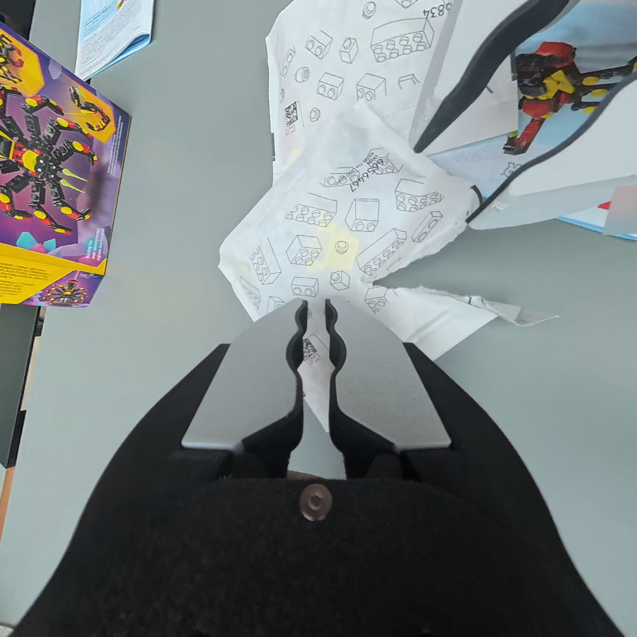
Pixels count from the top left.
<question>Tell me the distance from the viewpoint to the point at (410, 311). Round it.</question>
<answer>~0.14 m</answer>
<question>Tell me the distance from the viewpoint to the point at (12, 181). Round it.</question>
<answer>~0.20 m</answer>
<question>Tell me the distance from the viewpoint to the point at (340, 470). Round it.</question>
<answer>~0.16 m</answer>
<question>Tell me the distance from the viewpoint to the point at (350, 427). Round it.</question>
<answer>~0.07 m</answer>
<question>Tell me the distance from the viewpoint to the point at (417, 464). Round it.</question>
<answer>~0.06 m</answer>
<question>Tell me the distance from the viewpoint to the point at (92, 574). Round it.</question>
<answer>~0.04 m</answer>
